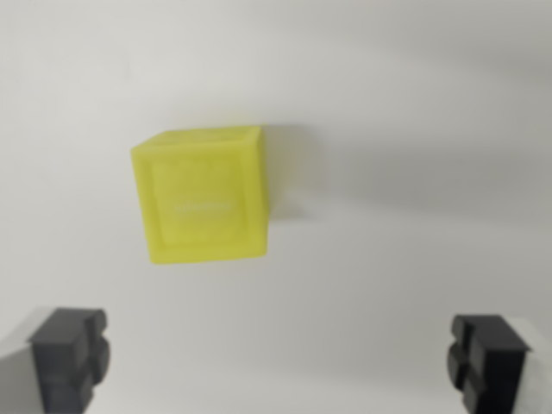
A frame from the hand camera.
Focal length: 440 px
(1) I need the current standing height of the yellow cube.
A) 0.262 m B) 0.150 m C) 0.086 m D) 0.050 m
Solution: D) 0.050 m
